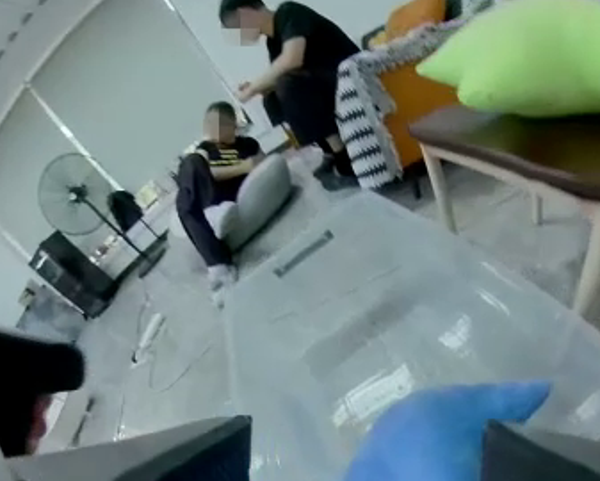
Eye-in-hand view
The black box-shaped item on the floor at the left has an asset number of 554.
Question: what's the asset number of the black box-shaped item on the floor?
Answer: Its asset number is 554.

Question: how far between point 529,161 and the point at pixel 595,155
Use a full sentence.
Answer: The real-world distance between point 529,161 and the point at pixel 595,155 is approximately 72 millimetres.

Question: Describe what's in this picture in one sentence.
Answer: A tilted wrist-camera view of a room shows a clear plastic bin in front of the gripper with a blue object near its jaws, two people in dark clothes behind it, a fan, and a bright plush item on a brown seat.

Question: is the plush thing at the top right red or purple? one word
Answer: Green

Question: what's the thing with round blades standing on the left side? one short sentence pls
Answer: It's a pedestal fan.

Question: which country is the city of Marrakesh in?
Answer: Morocco

